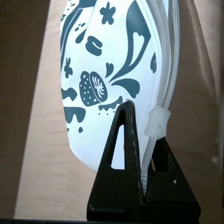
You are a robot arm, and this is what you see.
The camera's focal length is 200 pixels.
- point [214, 106] distance to camera (millimetres): 159
- real distance point [198, 60] to point [214, 106] (millimetres): 39
- camera-nearest of point [198, 60] and point [38, 106]: point [198, 60]
- viewer distance to point [213, 97] (millimetres): 160
- point [43, 32] camera range (millimetres): 284
- point [206, 95] observed depth (millimetres): 160
